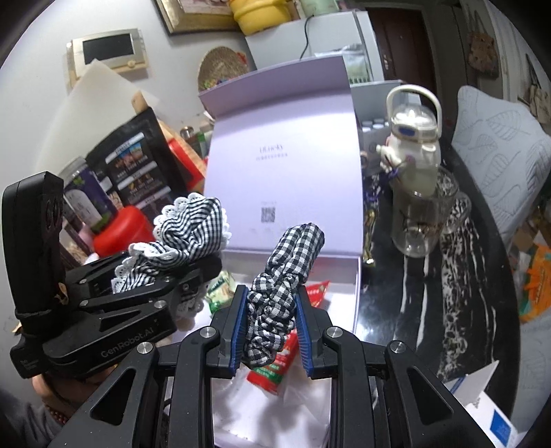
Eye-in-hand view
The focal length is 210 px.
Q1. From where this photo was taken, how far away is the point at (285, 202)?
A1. Around 24.9 centimeters.

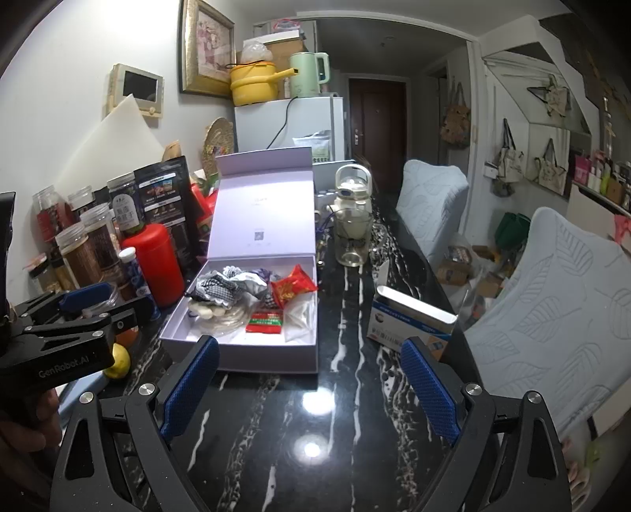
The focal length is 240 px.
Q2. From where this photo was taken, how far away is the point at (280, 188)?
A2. Around 51.2 centimeters.

